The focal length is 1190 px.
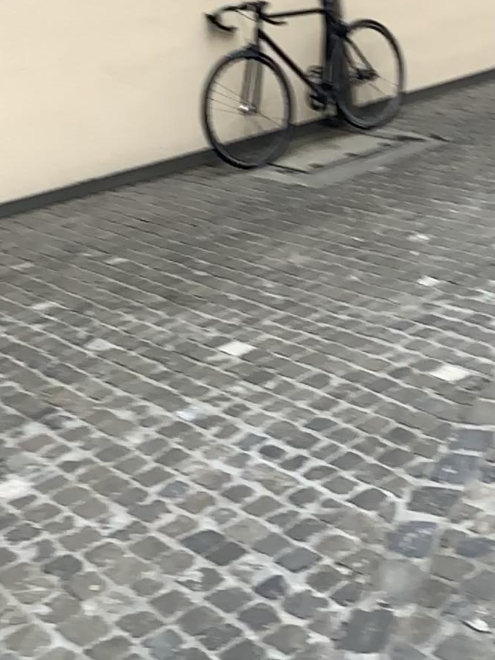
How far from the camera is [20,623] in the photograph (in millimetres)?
2798

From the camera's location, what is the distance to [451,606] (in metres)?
2.66

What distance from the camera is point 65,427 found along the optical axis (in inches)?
148

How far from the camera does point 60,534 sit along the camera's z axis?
3161 millimetres

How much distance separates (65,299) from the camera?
4887 mm

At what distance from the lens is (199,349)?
13.9 ft

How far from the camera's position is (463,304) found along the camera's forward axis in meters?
4.35

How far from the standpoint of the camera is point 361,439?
3.47 m

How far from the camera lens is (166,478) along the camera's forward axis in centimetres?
339

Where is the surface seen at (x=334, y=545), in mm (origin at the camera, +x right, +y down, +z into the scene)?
(212, 525, 2962)
